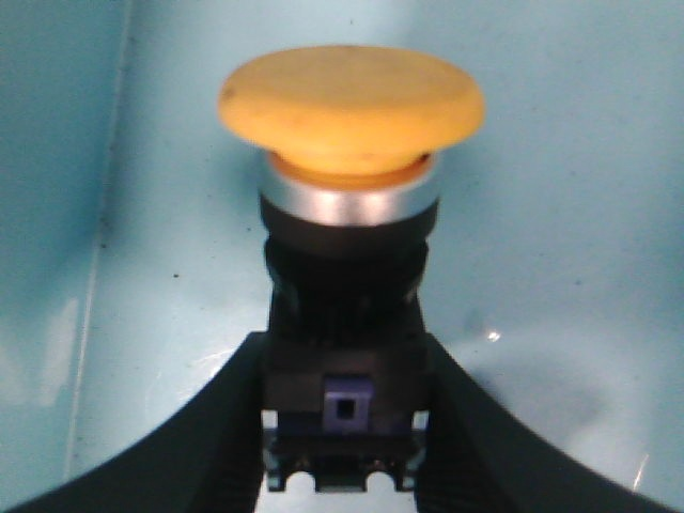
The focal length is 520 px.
Operator: closer to camera: the point at (591, 348) or the point at (308, 292)?
Robot: Going with the point at (308, 292).
Operator: Not the pixel distance, the real one: how far is the point at (591, 348) from the yellow button seen at (352, 160)?
Robot: approx 11.4cm
Operator: Using depth, how far is the point at (227, 122) from the point at (620, 125)?
Robot: I get 11.3cm.
Operator: Report the point-to-point distance between the point at (308, 292) and the point at (548, 109).
Robot: Around 9.6cm.
Operator: Say whether the yellow button seen at (352, 160) sits closer to the lens than the point at (620, 125) does.
Robot: Yes.
Operator: Which one is more distant from the lens: the point at (124, 99) or the point at (227, 122)?
Robot: The point at (124, 99) is the more distant one.
Operator: depth from camera for the point at (53, 354)
Robot: Maybe 16.3cm.
